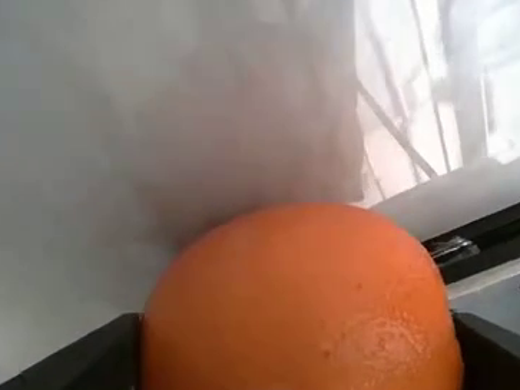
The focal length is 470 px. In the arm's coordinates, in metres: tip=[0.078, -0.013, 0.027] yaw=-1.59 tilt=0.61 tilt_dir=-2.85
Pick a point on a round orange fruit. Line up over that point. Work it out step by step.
Round orange fruit: pixel (300, 353)
Where the gripper would land: (261, 225)
Gap right in the image ~ -0.004 m
Gap up in the image ~ 0.023 m (measured parallel to the ground, though from here the point appears below the landing spot)
Image right, in the arm's axes = (cos(yaw), sin(yaw)) = (cos(-1.59), sin(-1.59)) = (-0.019, -1.000)
Image up, in the arm's axes = (-sin(yaw), cos(yaw)) = (1.000, -0.019)
Move = gap right * image right + gap up * image up = -0.004 * (-0.019, -1.000) + 0.023 * (1.000, -0.019) = (0.023, 0.004) m
Goal = tip + move = (0.078, -0.013) + (0.023, 0.004) = (0.101, -0.009) m
Length of the move = sqrt(0.023**2 + 0.004**2) = 0.023 m
Lined up before the move (within 0.02 m)? 0.023 >= 0.02, so no
